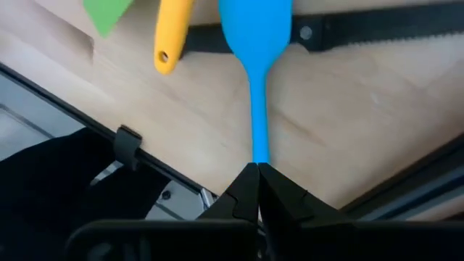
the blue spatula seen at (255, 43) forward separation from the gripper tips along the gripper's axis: 4 centimetres
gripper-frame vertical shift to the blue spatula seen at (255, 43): up: 6 centimetres
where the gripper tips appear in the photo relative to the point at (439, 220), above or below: above
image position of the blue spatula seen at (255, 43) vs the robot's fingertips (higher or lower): higher
